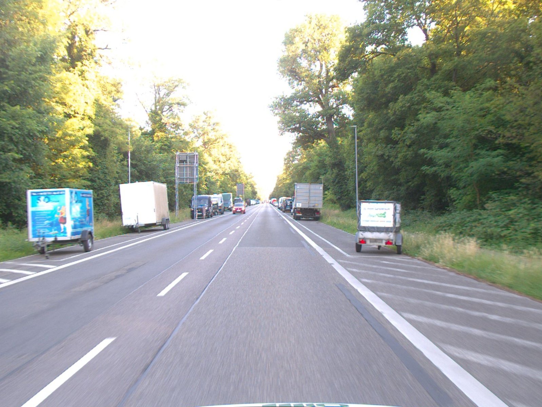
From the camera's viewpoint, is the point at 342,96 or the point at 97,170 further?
the point at 342,96

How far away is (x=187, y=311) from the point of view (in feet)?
26.1

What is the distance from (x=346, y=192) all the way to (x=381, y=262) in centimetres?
5527

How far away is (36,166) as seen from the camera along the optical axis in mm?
31866

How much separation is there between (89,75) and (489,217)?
3240 centimetres

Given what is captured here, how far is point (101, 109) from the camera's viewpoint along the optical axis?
46.3m

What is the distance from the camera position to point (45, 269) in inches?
561

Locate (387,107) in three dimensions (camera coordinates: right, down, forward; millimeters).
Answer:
(8261, -6547, 38852)

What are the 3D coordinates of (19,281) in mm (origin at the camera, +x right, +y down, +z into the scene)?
(-5416, 1607, 11862)

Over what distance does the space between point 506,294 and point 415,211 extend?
3082 cm

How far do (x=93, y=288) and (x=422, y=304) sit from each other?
605 centimetres

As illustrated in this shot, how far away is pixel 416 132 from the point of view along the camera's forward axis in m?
31.0

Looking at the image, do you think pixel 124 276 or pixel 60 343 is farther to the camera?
pixel 124 276

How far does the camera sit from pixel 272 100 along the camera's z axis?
73161 millimetres

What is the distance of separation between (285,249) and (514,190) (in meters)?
12.9

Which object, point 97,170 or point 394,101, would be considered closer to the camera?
point 394,101

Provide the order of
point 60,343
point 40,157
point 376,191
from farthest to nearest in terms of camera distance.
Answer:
point 376,191 → point 40,157 → point 60,343

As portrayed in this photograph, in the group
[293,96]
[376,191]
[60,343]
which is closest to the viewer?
[60,343]

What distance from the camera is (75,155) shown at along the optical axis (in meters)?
38.0

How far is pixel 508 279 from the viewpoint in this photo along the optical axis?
10813mm

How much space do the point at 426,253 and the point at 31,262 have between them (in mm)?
11748

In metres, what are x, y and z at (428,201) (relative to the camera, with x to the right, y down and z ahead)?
(10.50, -0.10, 36.42)

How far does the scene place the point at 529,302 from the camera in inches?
355
